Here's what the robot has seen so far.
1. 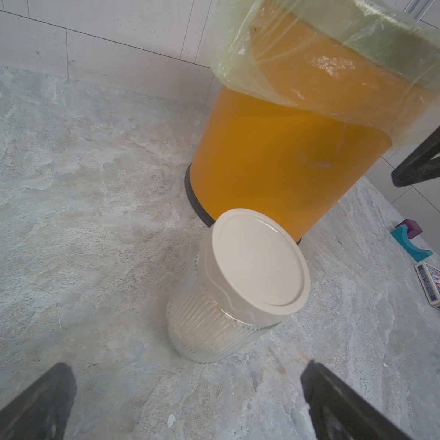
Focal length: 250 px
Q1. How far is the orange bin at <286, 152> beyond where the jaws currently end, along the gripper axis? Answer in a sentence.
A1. Moving straight along its axis, the tool tip reaches the level of the orange bin at <286, 152> after 22.3cm.

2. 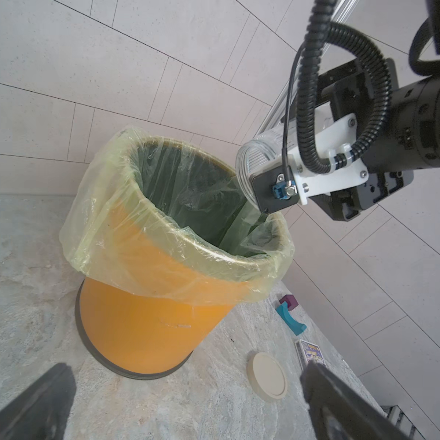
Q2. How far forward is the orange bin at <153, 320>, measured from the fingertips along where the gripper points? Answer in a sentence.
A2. The forward distance from the fingertips along the tool axis to the orange bin at <153, 320> is 14.4cm.

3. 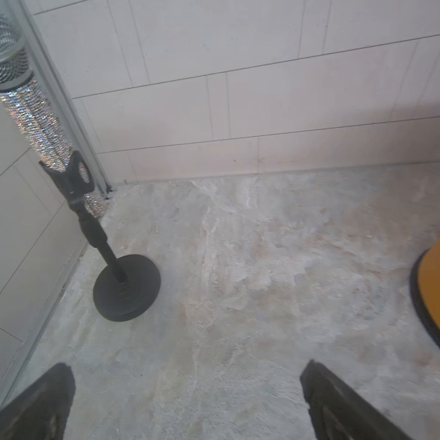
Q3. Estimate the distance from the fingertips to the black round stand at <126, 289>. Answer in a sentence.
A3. The distance from the fingertips to the black round stand at <126, 289> is 30.9cm.

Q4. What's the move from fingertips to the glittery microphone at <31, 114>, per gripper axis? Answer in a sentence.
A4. Expressed in the hand's own frame, the displacement to the glittery microphone at <31, 114> is 14.2cm to the left, 7.5cm up and 17.8cm forward.

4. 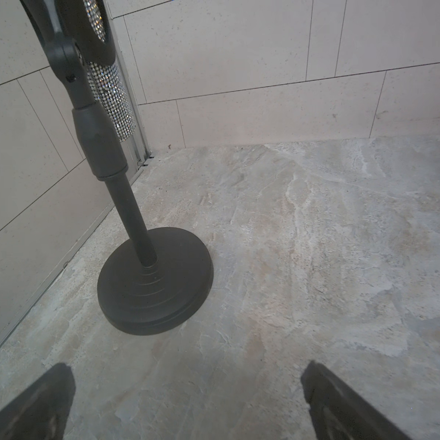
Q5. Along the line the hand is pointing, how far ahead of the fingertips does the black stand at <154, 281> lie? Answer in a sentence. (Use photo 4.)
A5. The forward distance from the fingertips along the tool axis to the black stand at <154, 281> is 11.3cm.

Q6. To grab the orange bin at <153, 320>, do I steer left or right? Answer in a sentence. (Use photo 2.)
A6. To grasp the orange bin at <153, 320>, the jaws have to slide left.

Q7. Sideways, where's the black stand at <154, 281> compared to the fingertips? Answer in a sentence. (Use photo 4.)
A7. The lateral shift required before the jaws line up with the black stand at <154, 281> is 3.2cm to the left.

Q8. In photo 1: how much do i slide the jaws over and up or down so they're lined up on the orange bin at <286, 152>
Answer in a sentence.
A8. Aligning the claw with the orange bin at <286, 152> in the gripper frame takes 10.9cm to the right and 3.6cm up.

